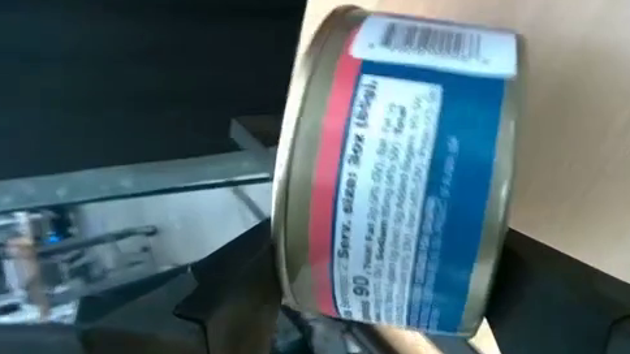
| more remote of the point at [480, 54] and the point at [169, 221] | the point at [169, 221] |
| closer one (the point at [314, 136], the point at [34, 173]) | the point at [314, 136] |
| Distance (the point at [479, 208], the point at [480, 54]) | 3 centimeters |
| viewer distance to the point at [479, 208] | 7 centimeters |
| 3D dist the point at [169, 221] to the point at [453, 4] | 329 centimeters |
